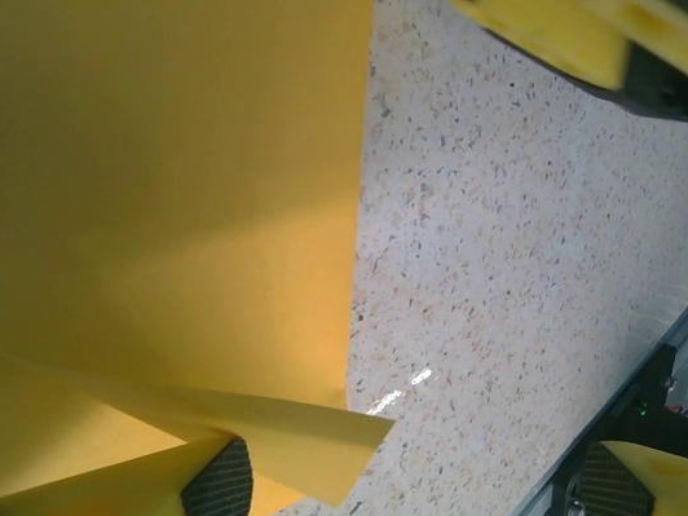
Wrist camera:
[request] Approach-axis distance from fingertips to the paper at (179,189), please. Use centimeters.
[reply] 3.1 cm.
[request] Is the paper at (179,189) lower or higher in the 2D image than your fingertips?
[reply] Higher.
